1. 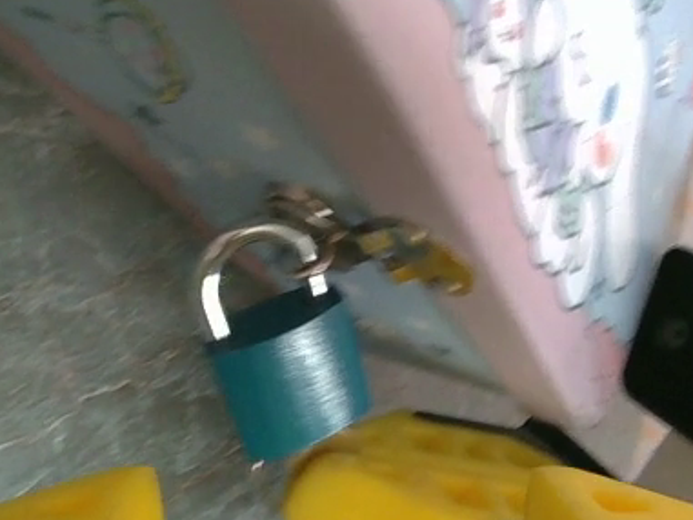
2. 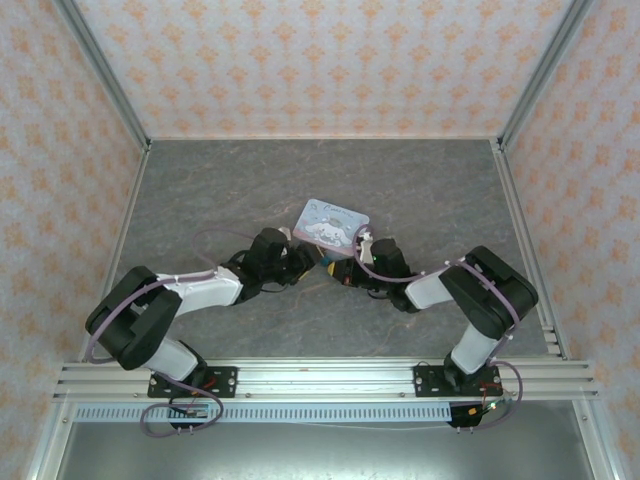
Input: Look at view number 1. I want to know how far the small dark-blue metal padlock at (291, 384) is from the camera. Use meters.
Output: 0.117 meters.
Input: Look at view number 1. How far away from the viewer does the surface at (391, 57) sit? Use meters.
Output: 0.075 meters.
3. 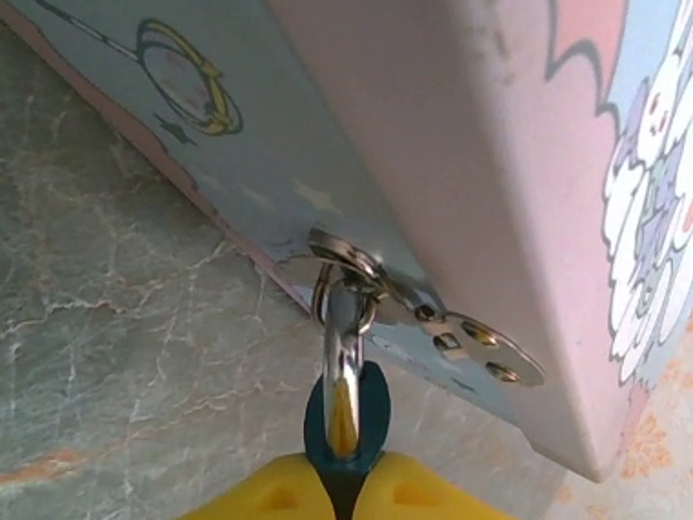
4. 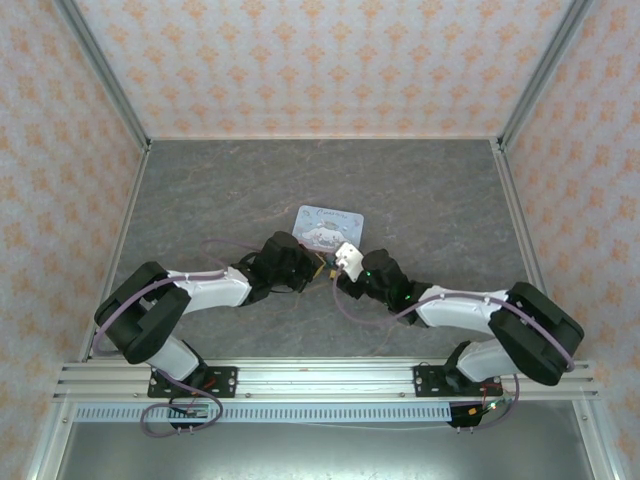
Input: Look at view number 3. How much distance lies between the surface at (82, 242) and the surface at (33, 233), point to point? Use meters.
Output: 0.010 meters.
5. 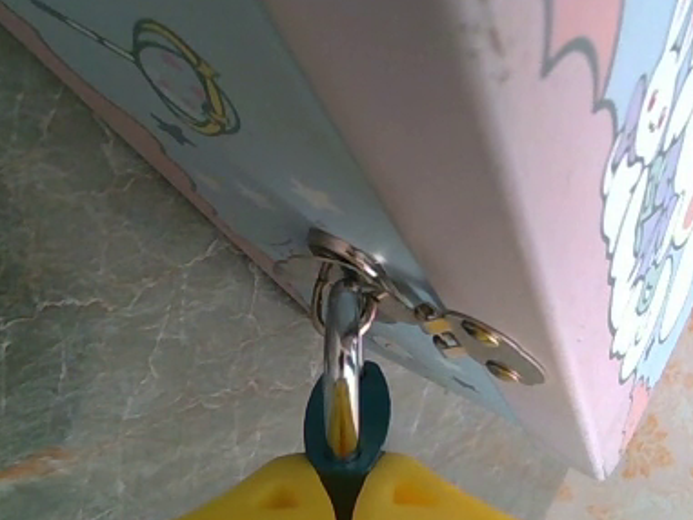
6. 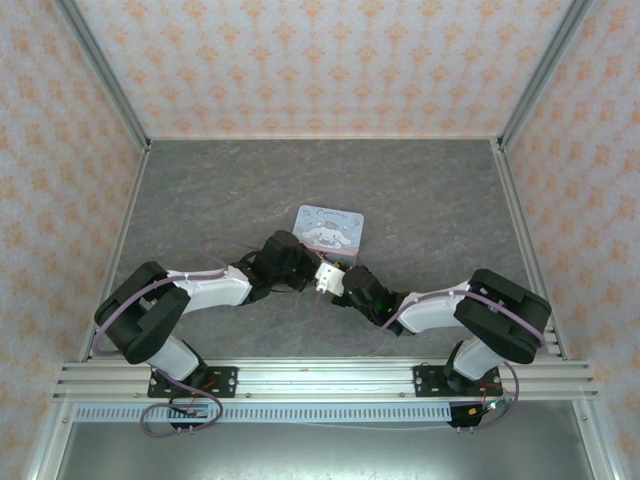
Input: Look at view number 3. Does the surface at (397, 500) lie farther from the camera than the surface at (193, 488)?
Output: No.
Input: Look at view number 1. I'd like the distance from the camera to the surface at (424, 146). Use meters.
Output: 0.085 meters.
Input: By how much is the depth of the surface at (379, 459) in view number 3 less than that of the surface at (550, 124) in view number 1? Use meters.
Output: 0.020 meters.
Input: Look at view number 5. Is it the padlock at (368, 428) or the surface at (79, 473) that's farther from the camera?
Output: The surface at (79, 473).
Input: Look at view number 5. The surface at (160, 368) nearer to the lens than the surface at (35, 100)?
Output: No.
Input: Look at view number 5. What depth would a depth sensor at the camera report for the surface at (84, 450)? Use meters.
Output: 0.136 meters.
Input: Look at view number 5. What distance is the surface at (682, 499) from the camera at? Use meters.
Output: 0.620 meters.
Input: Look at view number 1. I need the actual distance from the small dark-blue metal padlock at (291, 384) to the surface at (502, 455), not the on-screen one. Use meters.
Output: 0.067 meters.
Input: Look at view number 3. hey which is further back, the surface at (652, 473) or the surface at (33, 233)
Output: The surface at (652, 473).
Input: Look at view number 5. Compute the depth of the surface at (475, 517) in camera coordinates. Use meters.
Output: 0.077 meters.
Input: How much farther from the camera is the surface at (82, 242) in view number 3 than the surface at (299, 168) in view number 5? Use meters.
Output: 0.041 meters.
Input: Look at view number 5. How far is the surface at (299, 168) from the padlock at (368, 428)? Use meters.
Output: 0.037 meters.
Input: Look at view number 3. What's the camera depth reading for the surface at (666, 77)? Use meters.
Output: 0.082 meters.
